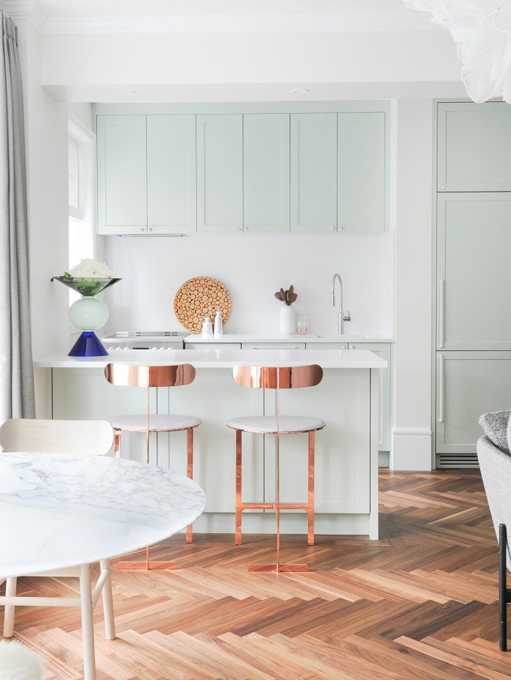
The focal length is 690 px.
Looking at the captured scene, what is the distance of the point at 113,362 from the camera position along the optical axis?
3274 mm

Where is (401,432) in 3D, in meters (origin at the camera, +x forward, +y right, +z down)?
(5.01, 1.06, 0.67)

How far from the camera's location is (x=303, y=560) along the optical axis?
3.25 metres

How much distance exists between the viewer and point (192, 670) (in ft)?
7.41

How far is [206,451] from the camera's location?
141 inches

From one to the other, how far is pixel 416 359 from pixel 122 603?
295cm

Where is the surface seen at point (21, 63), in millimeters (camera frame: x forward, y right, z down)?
(3463, -1176, -1392)

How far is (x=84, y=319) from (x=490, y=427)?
7.35 ft

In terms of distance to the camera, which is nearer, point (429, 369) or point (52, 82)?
point (52, 82)

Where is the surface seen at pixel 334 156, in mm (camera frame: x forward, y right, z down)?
(5320, 607, -1421)

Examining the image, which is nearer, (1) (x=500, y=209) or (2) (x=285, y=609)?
(2) (x=285, y=609)

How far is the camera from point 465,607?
2.71 m

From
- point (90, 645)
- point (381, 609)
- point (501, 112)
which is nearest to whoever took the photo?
point (90, 645)

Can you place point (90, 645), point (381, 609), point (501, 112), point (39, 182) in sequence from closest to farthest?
1. point (90, 645)
2. point (381, 609)
3. point (39, 182)
4. point (501, 112)

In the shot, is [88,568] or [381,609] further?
[381,609]

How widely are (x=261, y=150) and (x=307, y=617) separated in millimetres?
3731

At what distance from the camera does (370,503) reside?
139 inches

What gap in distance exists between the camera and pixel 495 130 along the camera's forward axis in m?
4.88

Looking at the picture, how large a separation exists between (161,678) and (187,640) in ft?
0.85

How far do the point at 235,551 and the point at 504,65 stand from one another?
2.43 meters

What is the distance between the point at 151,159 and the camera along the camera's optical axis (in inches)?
212

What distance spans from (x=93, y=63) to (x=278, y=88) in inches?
39.2

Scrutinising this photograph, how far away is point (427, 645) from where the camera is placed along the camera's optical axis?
241 centimetres
